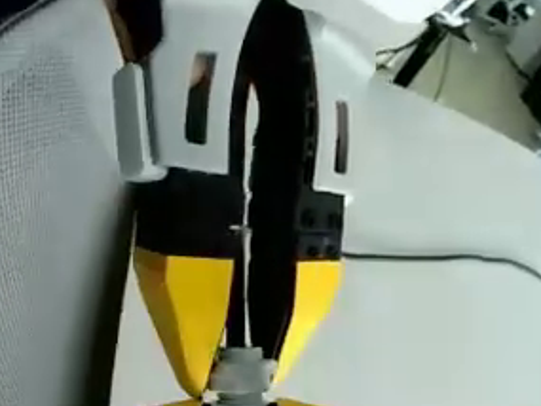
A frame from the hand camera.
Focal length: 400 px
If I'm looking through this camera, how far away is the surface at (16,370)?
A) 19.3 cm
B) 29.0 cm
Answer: A
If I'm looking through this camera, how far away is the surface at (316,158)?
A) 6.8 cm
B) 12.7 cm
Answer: B
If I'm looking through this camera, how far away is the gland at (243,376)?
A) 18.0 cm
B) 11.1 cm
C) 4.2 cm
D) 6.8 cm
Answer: B
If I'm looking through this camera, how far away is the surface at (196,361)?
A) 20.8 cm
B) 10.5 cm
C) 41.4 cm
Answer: B
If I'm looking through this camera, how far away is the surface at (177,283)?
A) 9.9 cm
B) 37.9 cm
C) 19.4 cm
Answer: A
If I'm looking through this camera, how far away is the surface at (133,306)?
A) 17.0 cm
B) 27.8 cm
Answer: B
